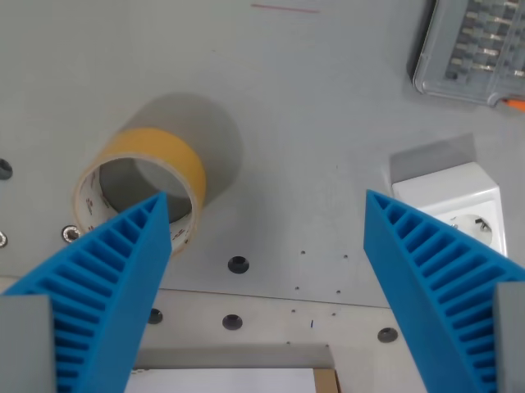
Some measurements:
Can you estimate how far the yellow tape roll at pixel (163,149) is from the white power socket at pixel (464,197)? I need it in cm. 20.7 centimeters
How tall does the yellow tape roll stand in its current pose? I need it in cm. 5.1 centimeters
